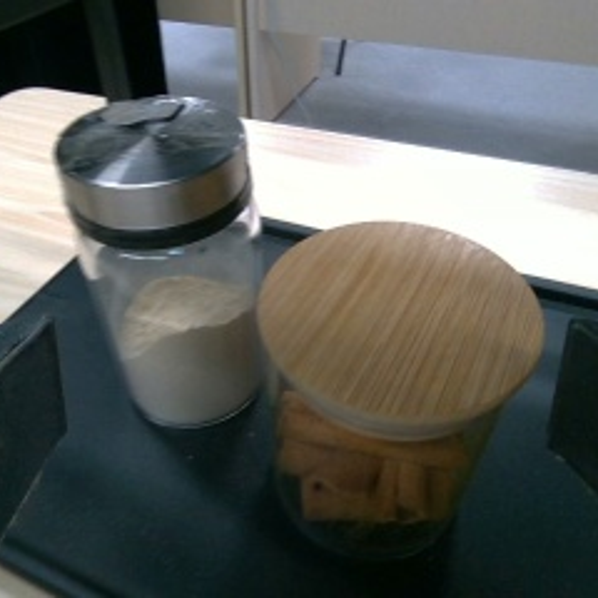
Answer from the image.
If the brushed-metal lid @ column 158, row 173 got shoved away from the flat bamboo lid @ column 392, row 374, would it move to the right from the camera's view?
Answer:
no
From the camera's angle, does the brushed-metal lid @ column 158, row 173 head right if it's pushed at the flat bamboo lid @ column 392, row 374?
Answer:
yes
